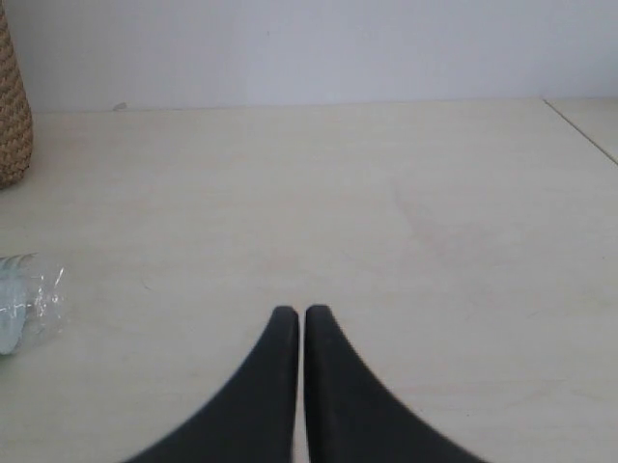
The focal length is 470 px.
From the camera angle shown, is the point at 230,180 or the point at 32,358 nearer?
the point at 32,358

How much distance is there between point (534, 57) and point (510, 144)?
0.157 m

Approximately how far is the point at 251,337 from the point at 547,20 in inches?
21.39

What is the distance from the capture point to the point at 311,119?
629 millimetres

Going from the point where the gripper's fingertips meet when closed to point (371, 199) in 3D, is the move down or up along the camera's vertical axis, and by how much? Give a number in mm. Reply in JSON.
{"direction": "up", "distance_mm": 45}

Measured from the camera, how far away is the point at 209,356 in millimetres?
316

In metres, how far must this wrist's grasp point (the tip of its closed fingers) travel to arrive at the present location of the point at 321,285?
0.250

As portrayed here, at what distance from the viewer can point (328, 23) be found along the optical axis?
1.953 feet

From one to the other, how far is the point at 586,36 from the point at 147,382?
647 millimetres

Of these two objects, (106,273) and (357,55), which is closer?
(106,273)

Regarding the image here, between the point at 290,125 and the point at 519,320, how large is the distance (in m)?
0.373

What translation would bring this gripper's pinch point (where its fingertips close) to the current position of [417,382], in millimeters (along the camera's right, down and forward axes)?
(69, 74, 177)

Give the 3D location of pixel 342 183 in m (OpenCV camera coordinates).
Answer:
(0.036, -0.030, 0.493)

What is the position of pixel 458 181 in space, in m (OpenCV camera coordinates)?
(0.155, -0.031, 0.490)

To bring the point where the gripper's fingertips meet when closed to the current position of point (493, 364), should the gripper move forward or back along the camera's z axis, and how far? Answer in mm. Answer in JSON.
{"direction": "forward", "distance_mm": 187}

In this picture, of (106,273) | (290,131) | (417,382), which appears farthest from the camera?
(290,131)

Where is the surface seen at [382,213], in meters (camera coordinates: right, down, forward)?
(0.071, 0.001, 0.446)

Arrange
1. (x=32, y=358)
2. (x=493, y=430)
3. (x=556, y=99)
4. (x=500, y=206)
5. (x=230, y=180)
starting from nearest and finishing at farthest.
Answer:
(x=493, y=430) → (x=32, y=358) → (x=500, y=206) → (x=230, y=180) → (x=556, y=99)

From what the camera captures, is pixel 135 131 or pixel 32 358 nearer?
pixel 32 358

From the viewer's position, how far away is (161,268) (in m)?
0.389

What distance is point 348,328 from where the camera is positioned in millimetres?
333

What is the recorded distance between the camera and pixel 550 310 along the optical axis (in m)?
0.344

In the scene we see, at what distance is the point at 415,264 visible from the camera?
15.23 inches

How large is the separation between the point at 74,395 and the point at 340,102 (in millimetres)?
490

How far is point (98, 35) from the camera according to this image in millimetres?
596

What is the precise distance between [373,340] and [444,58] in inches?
17.35

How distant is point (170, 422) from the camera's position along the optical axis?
27.9 cm
